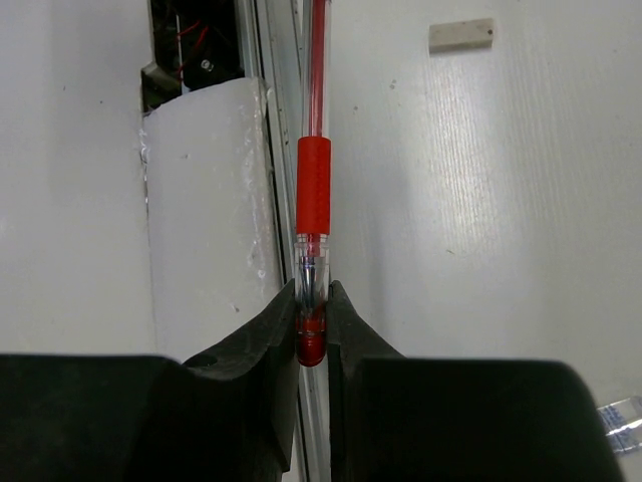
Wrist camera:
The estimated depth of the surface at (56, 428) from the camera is 1.2 in.
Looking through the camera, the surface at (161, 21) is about 17.8 in away.
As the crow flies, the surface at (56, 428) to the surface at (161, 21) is 20.7 in.
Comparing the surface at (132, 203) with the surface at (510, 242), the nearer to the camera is the surface at (510, 242).
